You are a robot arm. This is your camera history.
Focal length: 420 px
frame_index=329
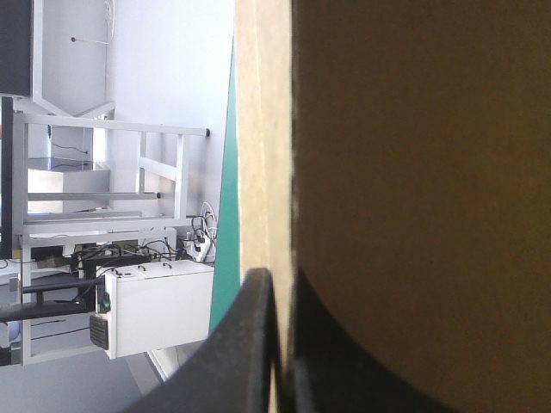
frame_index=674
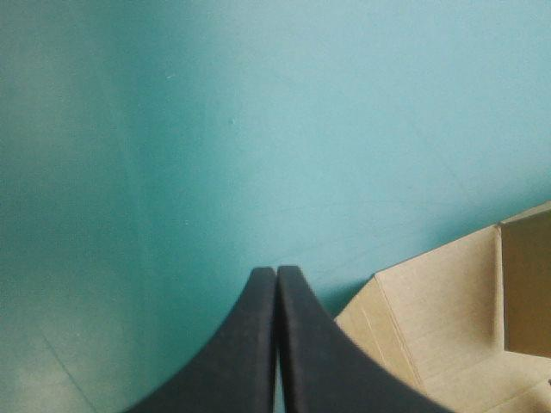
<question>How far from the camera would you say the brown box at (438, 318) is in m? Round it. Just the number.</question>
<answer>0.3</answer>
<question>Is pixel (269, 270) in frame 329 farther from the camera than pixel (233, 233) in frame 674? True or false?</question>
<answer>false</answer>
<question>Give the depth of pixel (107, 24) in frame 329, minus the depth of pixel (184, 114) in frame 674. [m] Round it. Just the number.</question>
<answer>3.7</answer>
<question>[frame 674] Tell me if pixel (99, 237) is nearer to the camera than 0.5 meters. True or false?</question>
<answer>true</answer>
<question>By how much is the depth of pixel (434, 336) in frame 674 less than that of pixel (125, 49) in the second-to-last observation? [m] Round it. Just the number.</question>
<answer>3.4</answer>
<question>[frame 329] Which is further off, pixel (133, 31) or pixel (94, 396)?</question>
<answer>pixel (133, 31)</answer>
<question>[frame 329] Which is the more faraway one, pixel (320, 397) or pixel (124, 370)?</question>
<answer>pixel (124, 370)</answer>
